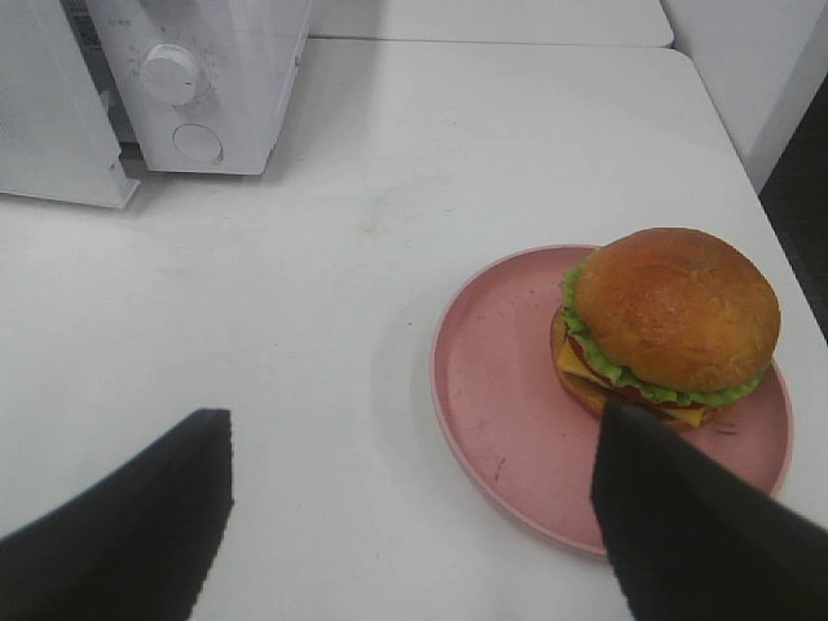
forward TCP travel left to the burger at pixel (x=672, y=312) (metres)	0.190
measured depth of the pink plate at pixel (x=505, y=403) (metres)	0.392
